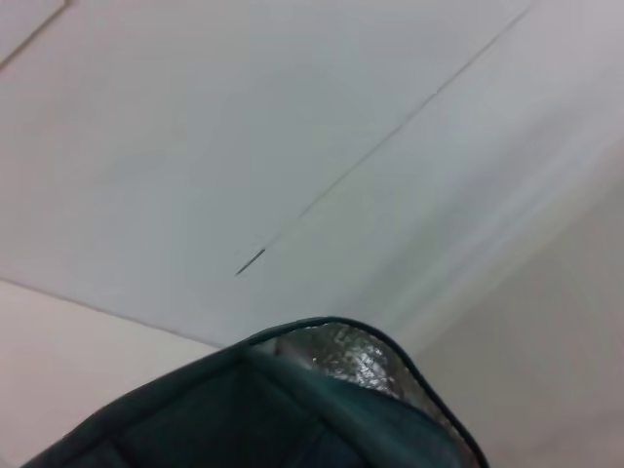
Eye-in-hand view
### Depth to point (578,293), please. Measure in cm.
I'd estimate 142.7 cm.

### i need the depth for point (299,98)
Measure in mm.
Point (299,98) sits about 525 mm away.

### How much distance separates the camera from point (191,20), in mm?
Roughly 407 mm from the viewpoint.

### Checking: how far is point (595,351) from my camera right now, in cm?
139.7 cm from the camera.

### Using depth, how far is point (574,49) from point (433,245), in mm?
Roughly 366 mm.

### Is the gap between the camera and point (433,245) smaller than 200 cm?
Yes

